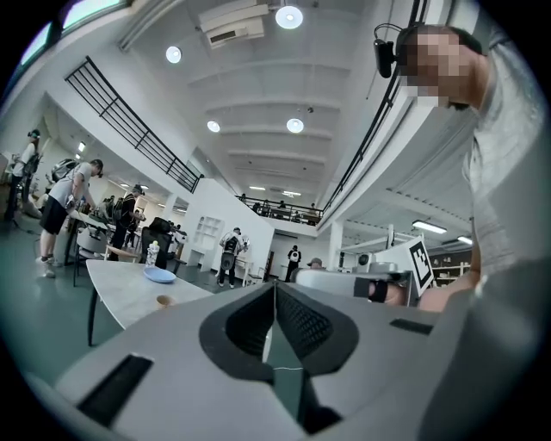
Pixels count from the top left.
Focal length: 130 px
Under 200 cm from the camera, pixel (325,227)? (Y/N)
N.
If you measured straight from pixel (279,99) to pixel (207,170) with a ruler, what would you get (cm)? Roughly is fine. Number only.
477
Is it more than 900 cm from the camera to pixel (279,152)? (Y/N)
N.
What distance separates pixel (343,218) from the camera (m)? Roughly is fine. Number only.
2.93
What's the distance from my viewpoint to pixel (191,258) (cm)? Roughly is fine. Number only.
385
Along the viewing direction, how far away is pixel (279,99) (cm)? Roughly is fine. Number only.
346
